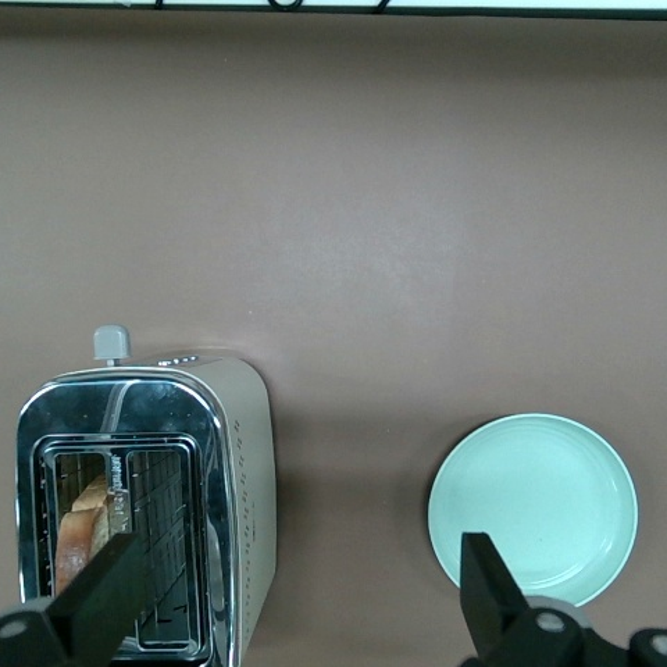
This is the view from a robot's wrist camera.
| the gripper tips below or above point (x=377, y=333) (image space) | Below. |
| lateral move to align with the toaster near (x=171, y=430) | Left by 10.2 cm. |
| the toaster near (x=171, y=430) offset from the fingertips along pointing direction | 19.7 cm. |
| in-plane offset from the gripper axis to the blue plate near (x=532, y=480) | Right by 20.2 cm, down by 10.8 cm. |
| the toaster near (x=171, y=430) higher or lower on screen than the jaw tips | Higher. |
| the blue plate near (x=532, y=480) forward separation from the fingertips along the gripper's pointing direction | 35.9 cm. |
